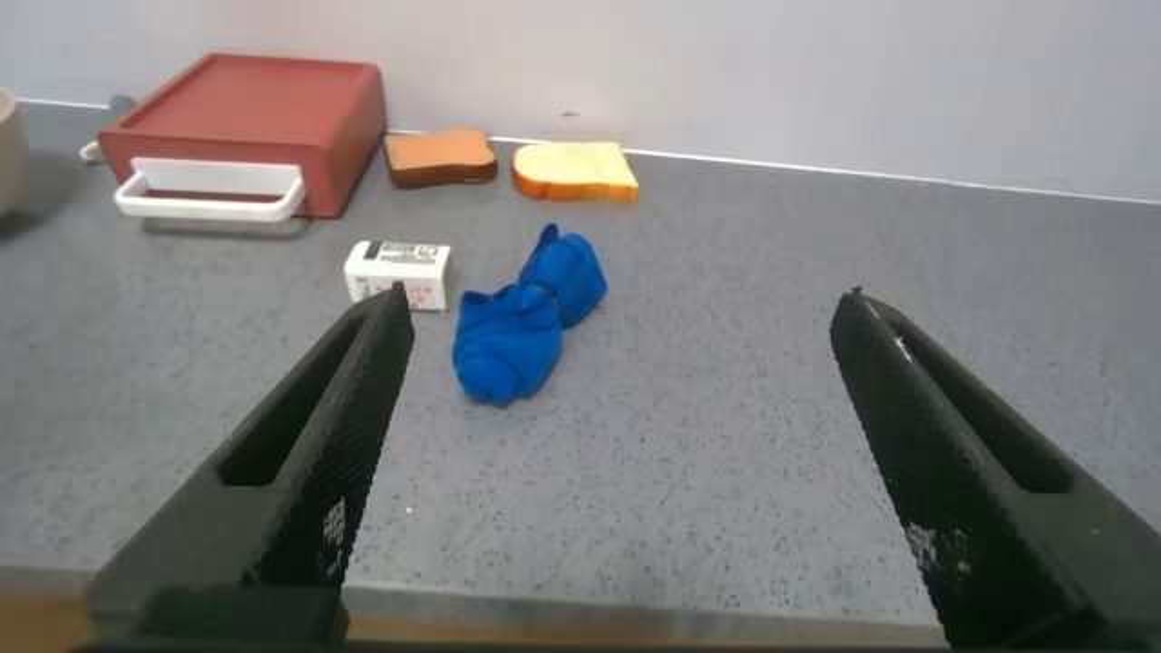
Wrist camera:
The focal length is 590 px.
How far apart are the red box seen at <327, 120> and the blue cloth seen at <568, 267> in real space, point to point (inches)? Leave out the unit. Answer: 11.8
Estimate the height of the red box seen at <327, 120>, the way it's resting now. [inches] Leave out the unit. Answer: 3.2
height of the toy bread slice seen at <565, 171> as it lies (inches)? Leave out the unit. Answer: 0.8
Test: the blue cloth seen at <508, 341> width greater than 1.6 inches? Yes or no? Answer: yes
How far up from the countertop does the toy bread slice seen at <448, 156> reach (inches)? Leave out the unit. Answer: 1.1
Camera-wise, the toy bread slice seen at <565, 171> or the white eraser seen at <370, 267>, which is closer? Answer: white eraser
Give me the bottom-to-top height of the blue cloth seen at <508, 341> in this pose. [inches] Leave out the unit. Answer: 2.4
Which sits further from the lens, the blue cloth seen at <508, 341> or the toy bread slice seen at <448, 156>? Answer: toy bread slice
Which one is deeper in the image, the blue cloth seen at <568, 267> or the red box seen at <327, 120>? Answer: red box
